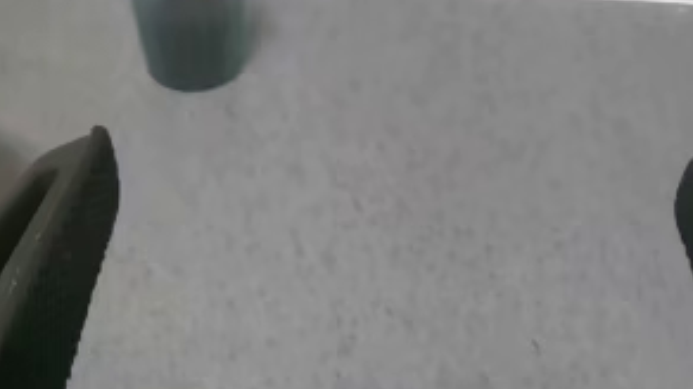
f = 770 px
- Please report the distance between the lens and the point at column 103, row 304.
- It's about 41.8 cm away.
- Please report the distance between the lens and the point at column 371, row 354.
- It's about 40.4 cm away.
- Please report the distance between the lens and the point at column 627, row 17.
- It's about 64.9 cm away.
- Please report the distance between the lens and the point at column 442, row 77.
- It's about 57.8 cm away.
